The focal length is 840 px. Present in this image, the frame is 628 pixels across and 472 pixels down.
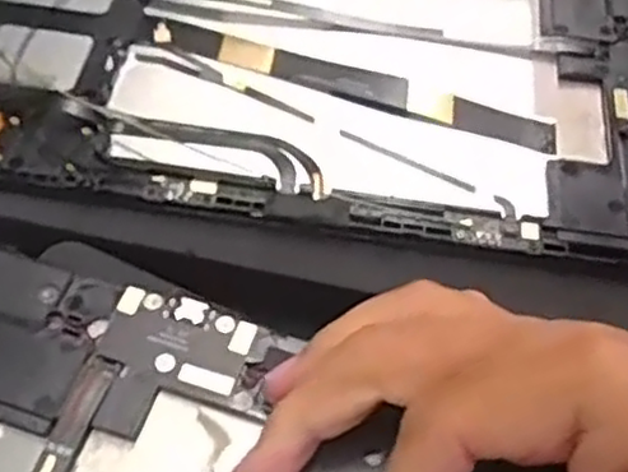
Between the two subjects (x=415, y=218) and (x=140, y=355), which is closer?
(x=140, y=355)

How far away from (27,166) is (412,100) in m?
0.119

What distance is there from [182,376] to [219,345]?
0.012 m

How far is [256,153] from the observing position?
25.4 centimetres

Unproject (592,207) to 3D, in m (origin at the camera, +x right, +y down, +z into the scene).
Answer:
(0.083, -0.009, 0.247)

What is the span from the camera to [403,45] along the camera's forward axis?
0.287 metres

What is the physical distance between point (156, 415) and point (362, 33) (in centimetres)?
15.2

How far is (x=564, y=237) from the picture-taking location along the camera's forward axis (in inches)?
9.47

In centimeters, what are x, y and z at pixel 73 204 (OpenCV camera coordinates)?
(-6.8, -0.9, 24.0)

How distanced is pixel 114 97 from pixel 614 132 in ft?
0.517

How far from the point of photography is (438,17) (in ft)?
0.968

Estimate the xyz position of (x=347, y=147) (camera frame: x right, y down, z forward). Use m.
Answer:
(0.010, -0.027, 0.259)

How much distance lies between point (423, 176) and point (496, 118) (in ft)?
0.118

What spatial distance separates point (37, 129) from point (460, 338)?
14.4 centimetres

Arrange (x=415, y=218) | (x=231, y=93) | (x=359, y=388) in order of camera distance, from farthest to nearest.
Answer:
(x=231, y=93), (x=415, y=218), (x=359, y=388)

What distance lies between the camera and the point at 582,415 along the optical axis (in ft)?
0.517

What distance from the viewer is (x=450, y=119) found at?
0.267 meters

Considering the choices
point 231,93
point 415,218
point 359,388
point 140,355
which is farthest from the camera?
point 231,93

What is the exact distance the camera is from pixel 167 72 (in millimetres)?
273

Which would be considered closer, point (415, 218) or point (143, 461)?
point (143, 461)

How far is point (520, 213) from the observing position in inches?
9.70

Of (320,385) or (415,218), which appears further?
(415,218)

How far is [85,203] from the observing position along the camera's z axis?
240mm
